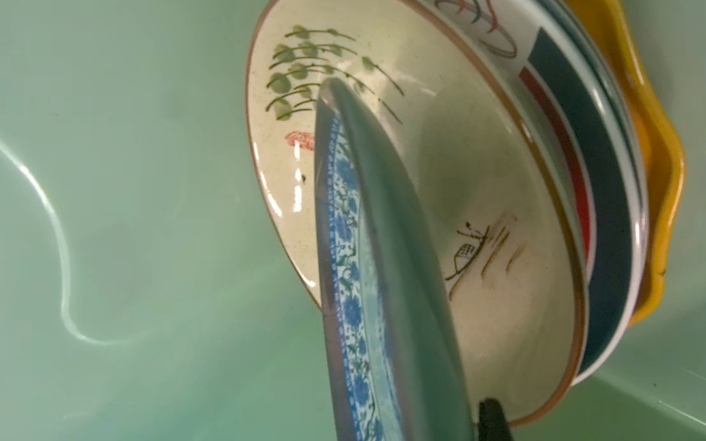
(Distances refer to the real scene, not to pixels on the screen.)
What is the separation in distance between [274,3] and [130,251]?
135mm

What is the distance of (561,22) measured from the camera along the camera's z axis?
0.319ft

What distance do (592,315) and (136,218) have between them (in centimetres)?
20.4

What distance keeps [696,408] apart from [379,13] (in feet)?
0.634

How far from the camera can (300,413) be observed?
0.213 m

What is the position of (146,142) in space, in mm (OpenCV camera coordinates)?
(-91, -35, 216)

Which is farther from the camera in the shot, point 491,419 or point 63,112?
point 63,112

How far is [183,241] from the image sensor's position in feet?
0.801

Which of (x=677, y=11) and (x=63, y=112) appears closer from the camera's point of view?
(x=677, y=11)

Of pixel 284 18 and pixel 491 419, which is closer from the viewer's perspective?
pixel 491 419

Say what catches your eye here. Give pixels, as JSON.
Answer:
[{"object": "cream plate", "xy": [473, 155]}]

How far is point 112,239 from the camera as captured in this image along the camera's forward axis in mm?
226

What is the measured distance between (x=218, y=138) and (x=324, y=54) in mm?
98

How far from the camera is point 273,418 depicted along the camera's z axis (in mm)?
215

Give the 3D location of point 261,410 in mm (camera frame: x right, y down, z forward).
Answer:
(-39, 82, 220)

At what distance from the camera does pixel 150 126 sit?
0.214 metres

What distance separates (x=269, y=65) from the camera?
18.3 cm

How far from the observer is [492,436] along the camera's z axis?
0.079 meters
